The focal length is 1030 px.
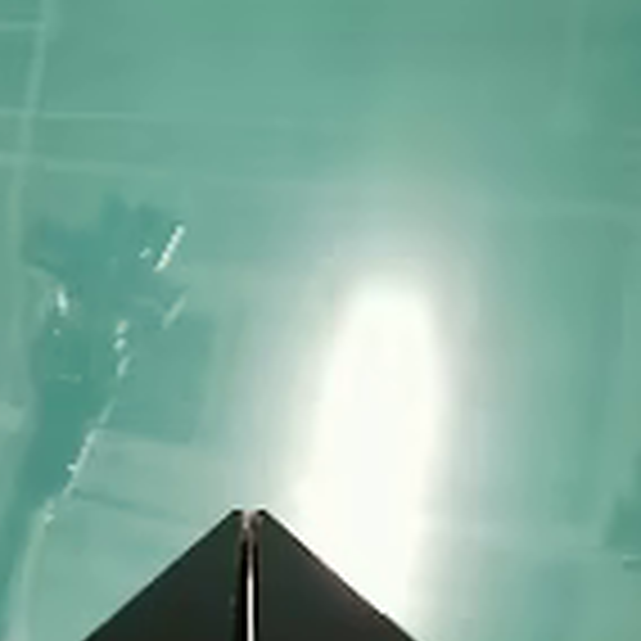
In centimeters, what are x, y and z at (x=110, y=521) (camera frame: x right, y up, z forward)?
(-9.1, -8.7, 43.9)

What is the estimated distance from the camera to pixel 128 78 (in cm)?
45.8

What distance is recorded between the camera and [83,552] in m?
0.443

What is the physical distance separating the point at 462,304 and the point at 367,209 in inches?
2.09

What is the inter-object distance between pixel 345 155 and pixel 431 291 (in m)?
0.065

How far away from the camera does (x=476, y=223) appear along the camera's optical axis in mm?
395

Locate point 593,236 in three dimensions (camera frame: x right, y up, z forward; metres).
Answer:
(0.094, 0.029, 0.379)

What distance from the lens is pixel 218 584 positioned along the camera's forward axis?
0.133 metres

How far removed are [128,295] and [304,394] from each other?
93 mm

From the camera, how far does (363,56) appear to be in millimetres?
417

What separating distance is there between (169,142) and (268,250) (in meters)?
0.069

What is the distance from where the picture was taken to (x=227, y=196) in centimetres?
43.3

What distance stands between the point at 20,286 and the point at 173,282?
82mm

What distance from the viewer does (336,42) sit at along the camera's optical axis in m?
0.423

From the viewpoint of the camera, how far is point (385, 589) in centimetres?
39.3

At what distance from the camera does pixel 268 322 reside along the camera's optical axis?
421mm

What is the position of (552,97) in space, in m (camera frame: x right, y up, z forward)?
(0.082, 0.079, 0.389)

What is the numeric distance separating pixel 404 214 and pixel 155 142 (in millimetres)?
118
